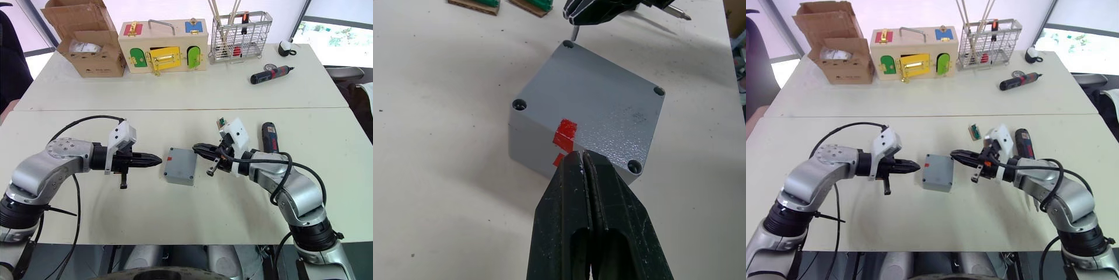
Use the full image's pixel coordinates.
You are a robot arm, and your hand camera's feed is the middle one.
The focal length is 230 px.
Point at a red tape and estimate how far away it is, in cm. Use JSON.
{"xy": [564, 132], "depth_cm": 11.3}
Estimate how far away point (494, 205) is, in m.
0.138
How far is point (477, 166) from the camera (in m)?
0.148
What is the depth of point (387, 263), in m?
0.114
